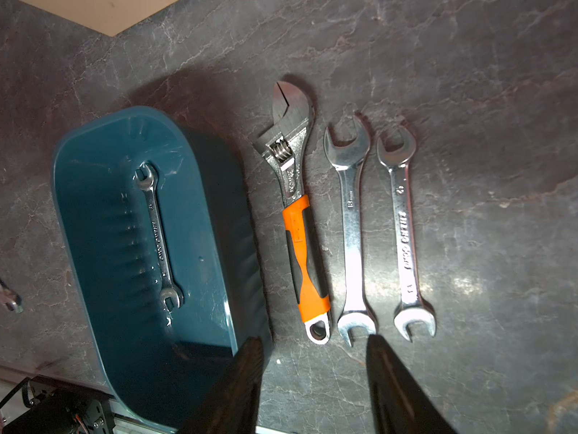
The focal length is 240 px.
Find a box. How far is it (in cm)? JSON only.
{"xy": [212, 225], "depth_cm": 16.0}
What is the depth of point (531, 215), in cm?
15.5
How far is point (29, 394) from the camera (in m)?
0.429
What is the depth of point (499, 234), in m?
0.163
